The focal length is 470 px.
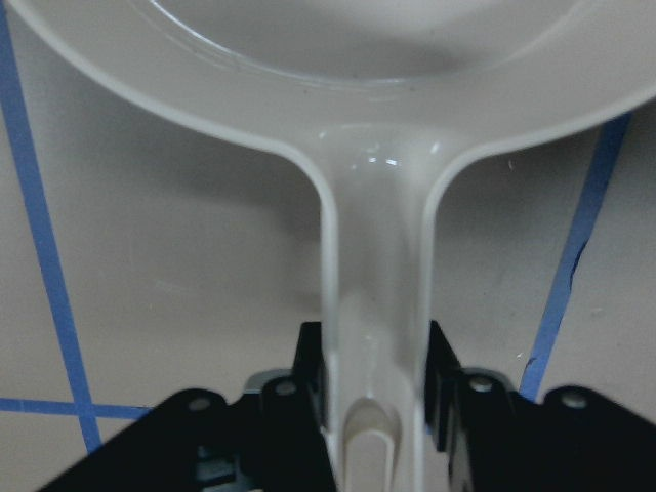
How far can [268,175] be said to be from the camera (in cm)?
20.4

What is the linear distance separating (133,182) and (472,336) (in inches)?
6.79

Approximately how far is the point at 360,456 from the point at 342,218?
0.077 m

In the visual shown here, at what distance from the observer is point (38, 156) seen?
0.664ft

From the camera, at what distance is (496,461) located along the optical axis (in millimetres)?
84

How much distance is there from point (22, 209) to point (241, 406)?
16.9 cm

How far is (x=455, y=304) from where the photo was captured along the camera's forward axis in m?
0.226

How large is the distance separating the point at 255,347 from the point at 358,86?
0.439 feet

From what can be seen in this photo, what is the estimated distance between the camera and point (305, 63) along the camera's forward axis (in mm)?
176

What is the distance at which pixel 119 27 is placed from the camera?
0.487 feet

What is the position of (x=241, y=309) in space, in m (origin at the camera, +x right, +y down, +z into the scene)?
(-0.044, 0.031, 0.228)

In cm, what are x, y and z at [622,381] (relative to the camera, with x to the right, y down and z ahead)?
(14.8, 7.0, 24.1)

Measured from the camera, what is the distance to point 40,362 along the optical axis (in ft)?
0.791

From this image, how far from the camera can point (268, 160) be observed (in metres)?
0.201

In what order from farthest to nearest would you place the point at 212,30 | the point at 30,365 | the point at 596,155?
the point at 30,365 > the point at 596,155 > the point at 212,30

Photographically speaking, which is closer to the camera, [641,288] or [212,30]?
[212,30]

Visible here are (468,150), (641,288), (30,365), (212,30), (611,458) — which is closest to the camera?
(611,458)

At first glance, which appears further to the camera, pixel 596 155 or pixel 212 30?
pixel 596 155

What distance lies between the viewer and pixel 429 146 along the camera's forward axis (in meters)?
0.151

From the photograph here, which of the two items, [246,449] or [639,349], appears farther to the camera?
[639,349]

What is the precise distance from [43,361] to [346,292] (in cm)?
17.7

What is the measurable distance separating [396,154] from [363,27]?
5.2 cm

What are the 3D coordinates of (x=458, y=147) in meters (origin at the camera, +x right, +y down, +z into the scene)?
(0.038, -0.029, 0.143)
